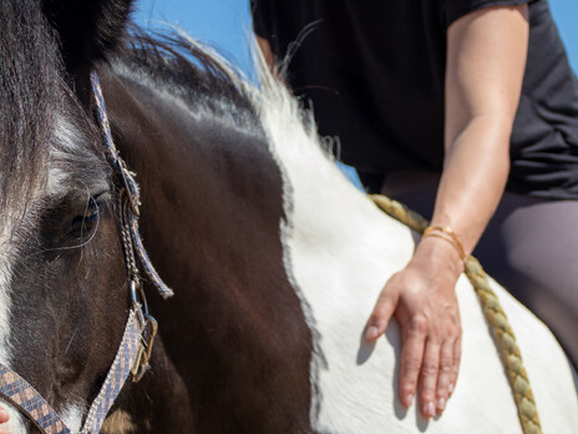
Prompt: camera to the gold bracelet seen at (447, 237) distance pls
Response: about 4.5 feet

Prompt: Which is farther out, the surface at (135, 38) or the surface at (344, 41)?
Response: the surface at (344, 41)

Prompt: Is it more than 2 feet from the camera to the surface at (112, 274)?
Response: yes

Prompt: How far into the scene is the surface at (177, 54), counting from the camera?
Response: about 4.7 feet

